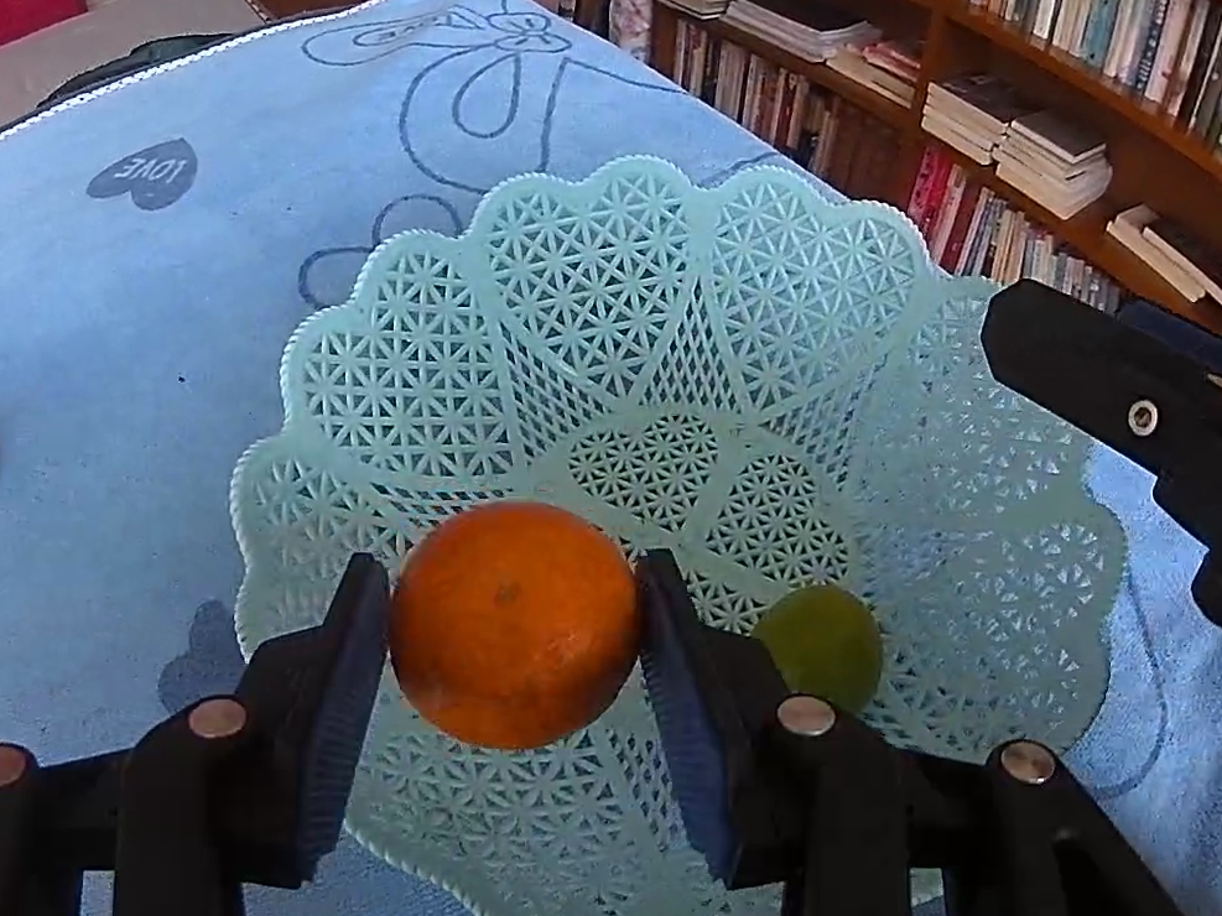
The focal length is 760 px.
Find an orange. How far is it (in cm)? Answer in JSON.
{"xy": [515, 602], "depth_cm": 10.1}
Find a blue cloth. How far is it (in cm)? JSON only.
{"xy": [88, 290], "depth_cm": 29.7}
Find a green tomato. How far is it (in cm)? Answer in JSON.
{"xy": [825, 641], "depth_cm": 15.7}
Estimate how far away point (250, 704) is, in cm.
8.1
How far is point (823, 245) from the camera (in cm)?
22.0
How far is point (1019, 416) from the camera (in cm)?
17.6
